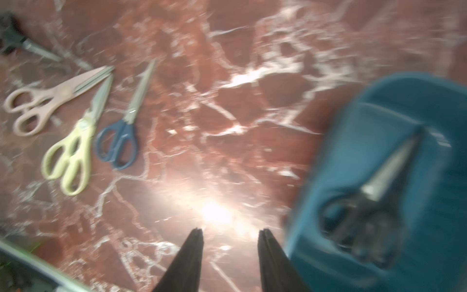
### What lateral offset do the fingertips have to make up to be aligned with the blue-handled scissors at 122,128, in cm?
Left by 16.7 cm.

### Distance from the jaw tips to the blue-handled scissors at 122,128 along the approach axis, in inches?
Approx. 6.7 in.

